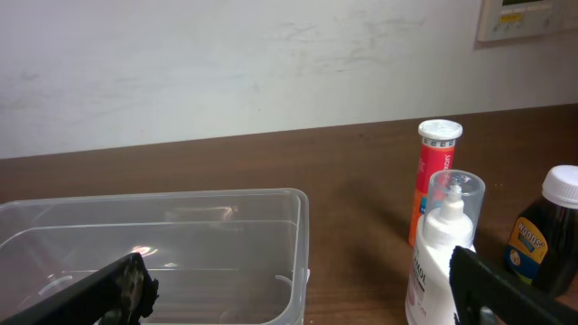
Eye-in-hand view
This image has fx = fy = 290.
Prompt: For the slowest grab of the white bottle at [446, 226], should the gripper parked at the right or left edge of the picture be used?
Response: Left.

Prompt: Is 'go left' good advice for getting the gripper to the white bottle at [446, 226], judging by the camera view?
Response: No.

